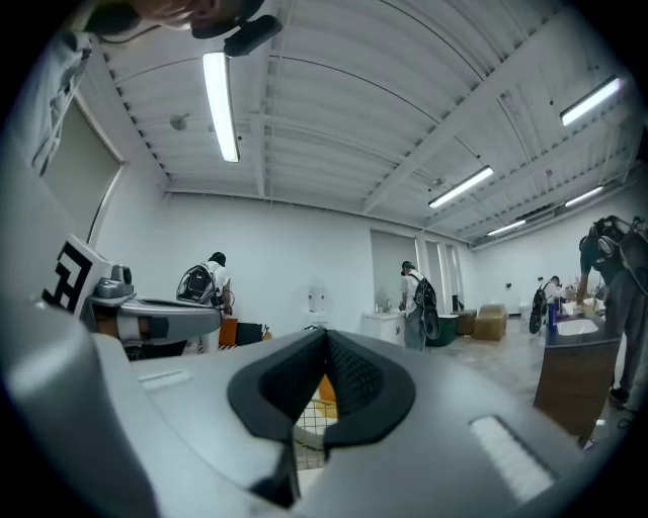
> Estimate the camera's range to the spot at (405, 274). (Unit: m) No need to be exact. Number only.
2.5
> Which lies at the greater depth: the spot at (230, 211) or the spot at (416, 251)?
spot at (416, 251)
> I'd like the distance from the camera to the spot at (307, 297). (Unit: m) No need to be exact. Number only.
2.5
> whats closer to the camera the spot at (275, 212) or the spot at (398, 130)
spot at (398, 130)
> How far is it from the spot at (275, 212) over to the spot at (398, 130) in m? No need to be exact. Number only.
2.3
